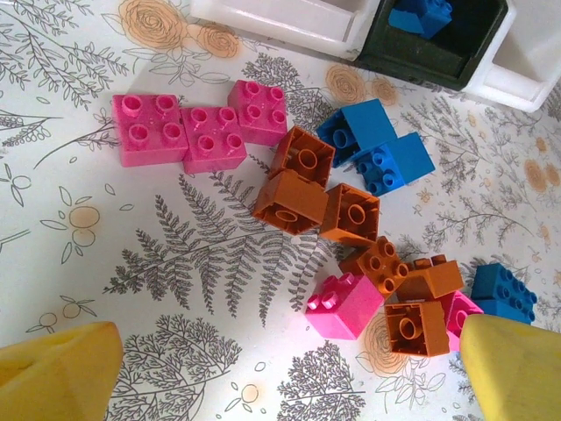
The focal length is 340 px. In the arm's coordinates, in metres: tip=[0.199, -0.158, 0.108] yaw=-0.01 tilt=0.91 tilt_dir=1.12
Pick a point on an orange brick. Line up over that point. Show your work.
Orange brick: pixel (349, 224)
Going straight down, the gripper lands at: (199, 335)
Offset right in the picture: about 0.083 m
Offset up in the picture: about 0.064 m
Picture right, in the arm's axes = (cos(yaw), sin(yaw)) = (cos(-0.01), sin(-0.01)) = (1.000, -0.010)
Picture up, in the arm's axes = (-sin(yaw), cos(yaw)) = (0.010, 1.000)
Move = offset right * picture right + offset up * picture up = 0.083 * (1.000, -0.010) + 0.064 * (0.010, 1.000) = (0.084, 0.063) m
New position = tip + move = (0.199, -0.158) + (0.084, 0.063) = (0.283, -0.095) m
Length of the move = sqrt(0.084^2 + 0.063^2) = 0.105 m
Already lined up (within 0.02 m)? 0.105 >= 0.02, so no
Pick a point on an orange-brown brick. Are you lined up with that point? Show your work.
Orange-brown brick: pixel (415, 324)
Going straight down, the gripper lands at: (199, 335)
Offset right in the picture: about 0.129 m
Offset up in the picture: about 0.005 m
Picture right, in the arm's axes = (cos(yaw), sin(yaw)) = (cos(-0.01), sin(-0.01)) = (1.000, -0.010)
Picture up, in the arm's axes = (-sin(yaw), cos(yaw)) = (0.010, 1.000)
Move = offset right * picture right + offset up * picture up = 0.129 * (1.000, -0.010) + 0.005 * (0.010, 1.000) = (0.129, 0.004) m
New position = tip + move = (0.199, -0.158) + (0.129, 0.004) = (0.328, -0.154) m
Length of the move = sqrt(0.129^2 + 0.004^2) = 0.129 m
Lined up (within 0.02 m)? 0.129 >= 0.02, so no
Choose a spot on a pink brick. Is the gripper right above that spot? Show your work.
Pink brick: pixel (259, 104)
Going straight down, the gripper lands at: (199, 335)
Offset right in the picture: about 0.021 m
Offset up in the picture: about 0.130 m
Picture right, in the arm's axes = (cos(yaw), sin(yaw)) = (cos(-0.01), sin(-0.01)) = (1.000, -0.010)
Picture up, in the arm's axes = (-sin(yaw), cos(yaw)) = (0.010, 1.000)
Move = offset right * picture right + offset up * picture up = 0.021 * (1.000, -0.010) + 0.130 * (0.010, 1.000) = (0.022, 0.130) m
New position = tip + move = (0.199, -0.158) + (0.022, 0.130) = (0.221, -0.028) m
Length of the move = sqrt(0.022^2 + 0.130^2) = 0.132 m
Lined up (within 0.02 m)? 0.132 >= 0.02, so no
